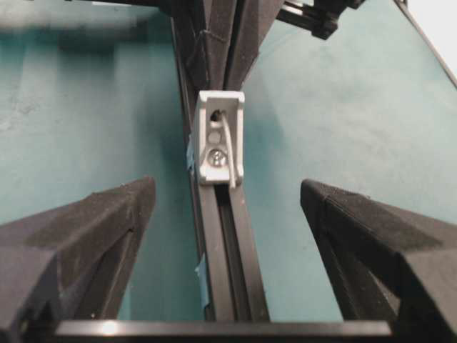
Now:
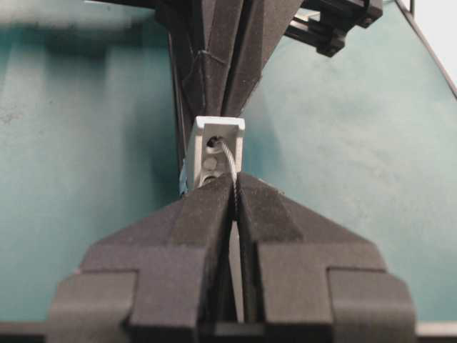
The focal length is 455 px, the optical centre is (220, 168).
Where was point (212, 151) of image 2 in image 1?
[216, 125]
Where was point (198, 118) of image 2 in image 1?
[201, 92]
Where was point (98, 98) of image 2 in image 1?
[108, 90]
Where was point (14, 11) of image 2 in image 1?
[27, 15]
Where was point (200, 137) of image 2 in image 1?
[203, 110]
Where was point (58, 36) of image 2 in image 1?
[69, 35]
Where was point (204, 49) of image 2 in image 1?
[205, 29]
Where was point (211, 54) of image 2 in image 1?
[212, 33]
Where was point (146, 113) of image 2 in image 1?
[154, 102]
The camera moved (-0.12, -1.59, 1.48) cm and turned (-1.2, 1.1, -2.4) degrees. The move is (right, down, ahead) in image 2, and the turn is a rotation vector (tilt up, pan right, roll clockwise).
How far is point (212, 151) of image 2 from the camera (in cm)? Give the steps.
In image 1: (216, 125)
Lens distortion: small
Corrected for the turn = (216, 125) rotated by (1.2, -1.1, 2.4) degrees = (209, 115)
Shift in y = 115 - 151 = -36 px
Pixels from centre = 115 - 168 = -53 px
Depth = (focal length × move down - pixels from centre × move ahead) / shift = (455 × (-1.59) - (-53) × 1.48) / (-36) = (-723.45 - (-78.44)) / (-36) = -645.01 / (-36) = 17.9 cm
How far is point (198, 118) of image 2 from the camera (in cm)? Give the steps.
In image 1: (201, 92)
Lens distortion: small
Corrected for the turn = (201, 92) rotated by (1.2, -1.1, 2.4) degrees = (196, 81)
Shift in y = 81 - 118 = -37 px
Pixels from centre = 81 - 168 = -87 px
Depth = (focal length × move down - pixels from centre × move ahead) / shift = (455 × (-1.59) - (-87) × 1.48) / (-37) = (-723.45 - (-128.76)) / (-37) = -594.69 / (-37) = 16.1 cm
